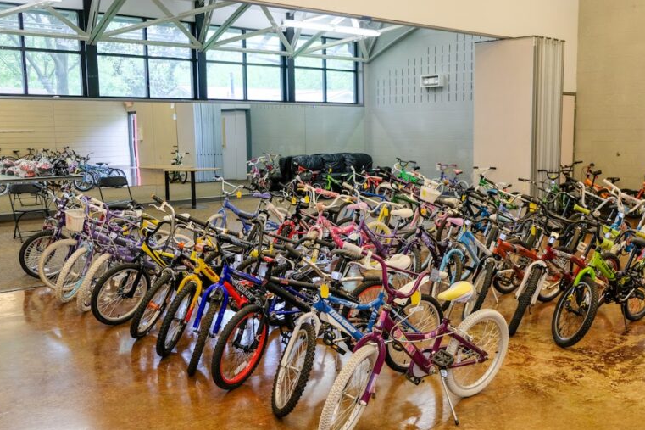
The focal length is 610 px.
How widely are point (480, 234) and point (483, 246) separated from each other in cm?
220

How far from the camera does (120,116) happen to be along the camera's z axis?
957cm

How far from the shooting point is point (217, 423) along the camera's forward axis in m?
2.86

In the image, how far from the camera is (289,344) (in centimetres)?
279

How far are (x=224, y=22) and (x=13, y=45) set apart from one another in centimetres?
373

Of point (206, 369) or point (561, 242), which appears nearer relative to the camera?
point (206, 369)

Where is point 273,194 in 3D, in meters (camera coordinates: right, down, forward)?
(-0.44, -0.18, 5.53)

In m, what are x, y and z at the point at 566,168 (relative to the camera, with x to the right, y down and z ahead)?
(3.67, -0.70, 8.89)

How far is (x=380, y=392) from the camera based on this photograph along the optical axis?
3.13 meters

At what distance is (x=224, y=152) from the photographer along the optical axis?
10.0 m

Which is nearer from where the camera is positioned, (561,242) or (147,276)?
(147,276)

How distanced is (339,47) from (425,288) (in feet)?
30.5

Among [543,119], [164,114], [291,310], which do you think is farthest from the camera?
[164,114]

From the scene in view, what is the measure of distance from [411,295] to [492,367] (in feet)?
2.66

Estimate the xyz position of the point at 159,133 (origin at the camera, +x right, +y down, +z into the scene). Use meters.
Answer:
(-2.50, -1.26, 9.62)

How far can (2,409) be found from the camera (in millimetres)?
3104

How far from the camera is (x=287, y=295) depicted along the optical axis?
9.62 ft

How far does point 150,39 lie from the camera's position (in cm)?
1261

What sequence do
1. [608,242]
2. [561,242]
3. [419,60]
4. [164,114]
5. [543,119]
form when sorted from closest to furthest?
1. [608,242]
2. [561,242]
3. [543,119]
4. [164,114]
5. [419,60]

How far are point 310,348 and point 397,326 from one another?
401 mm

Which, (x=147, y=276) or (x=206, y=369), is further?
(x=147, y=276)

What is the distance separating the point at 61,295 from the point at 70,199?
0.78 meters

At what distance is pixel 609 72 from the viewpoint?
8.90 meters
